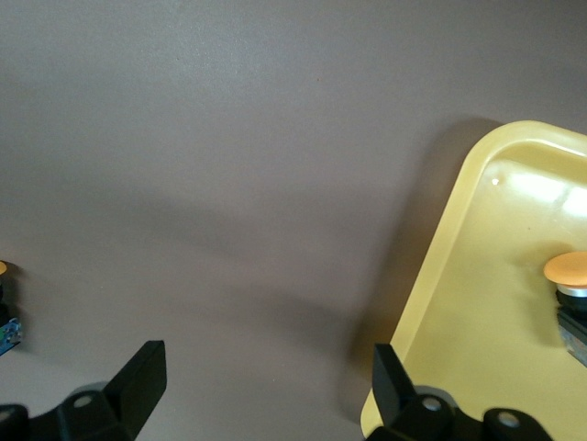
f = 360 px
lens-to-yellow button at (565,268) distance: 24 cm
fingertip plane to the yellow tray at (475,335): 11 cm
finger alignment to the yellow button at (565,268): right 20 cm, up 2 cm
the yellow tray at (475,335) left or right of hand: right
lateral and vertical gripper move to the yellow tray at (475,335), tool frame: right 15 cm, down 4 cm
